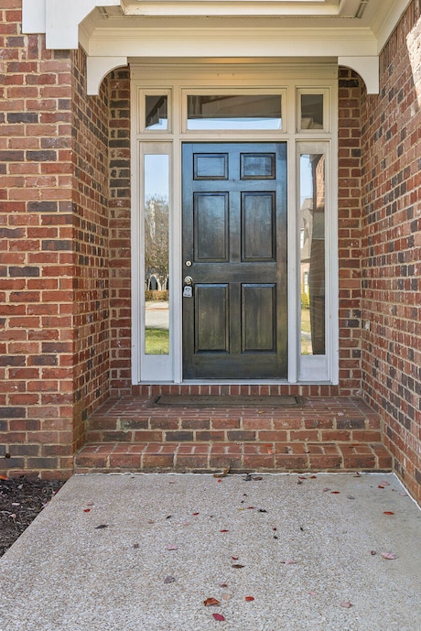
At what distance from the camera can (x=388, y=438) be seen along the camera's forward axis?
3979mm

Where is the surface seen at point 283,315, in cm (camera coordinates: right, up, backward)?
(61, 0, -500)

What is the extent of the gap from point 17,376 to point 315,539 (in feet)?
7.04

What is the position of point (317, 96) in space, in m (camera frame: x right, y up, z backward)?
(0.90, 1.84, -4.89)

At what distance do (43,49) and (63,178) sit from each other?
0.84m

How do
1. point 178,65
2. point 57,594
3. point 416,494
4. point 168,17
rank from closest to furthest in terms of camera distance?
point 57,594 < point 416,494 < point 168,17 < point 178,65

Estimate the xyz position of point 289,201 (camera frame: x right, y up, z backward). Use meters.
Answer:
(0.66, 0.96, -4.92)

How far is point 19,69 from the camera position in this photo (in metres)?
3.84

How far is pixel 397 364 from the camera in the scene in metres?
3.81

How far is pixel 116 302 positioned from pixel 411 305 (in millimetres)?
2486

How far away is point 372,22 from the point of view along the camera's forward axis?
13.4ft

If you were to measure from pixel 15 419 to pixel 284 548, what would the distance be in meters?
1.99

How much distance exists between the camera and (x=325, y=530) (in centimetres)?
308

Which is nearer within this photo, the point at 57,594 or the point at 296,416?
the point at 57,594

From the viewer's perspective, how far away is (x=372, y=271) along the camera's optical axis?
4.50m

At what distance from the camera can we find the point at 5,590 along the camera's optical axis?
262cm

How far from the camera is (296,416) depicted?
426cm

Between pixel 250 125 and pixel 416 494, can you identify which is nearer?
pixel 416 494

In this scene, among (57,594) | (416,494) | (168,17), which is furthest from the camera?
(168,17)

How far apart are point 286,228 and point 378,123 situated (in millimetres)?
1153

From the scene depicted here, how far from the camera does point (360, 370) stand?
489 cm

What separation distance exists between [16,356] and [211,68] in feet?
9.11

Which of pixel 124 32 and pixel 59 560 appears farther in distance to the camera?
pixel 124 32
